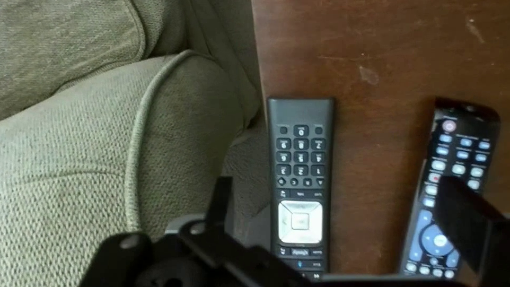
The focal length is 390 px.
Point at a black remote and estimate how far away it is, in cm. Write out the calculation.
Location: (300, 116)
Opposite edges: (272, 188), (330, 189)
Size in pixels = sqrt((330 - 272)^2 + (189 - 188)^2) = 58 px
True size ≈ 4.4 cm
Depth = focal length * true size / size in pixels = 390 * 4.4 / 58 = 29.6 cm
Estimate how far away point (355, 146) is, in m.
0.311
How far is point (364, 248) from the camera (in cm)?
32.5
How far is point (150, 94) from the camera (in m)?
0.337
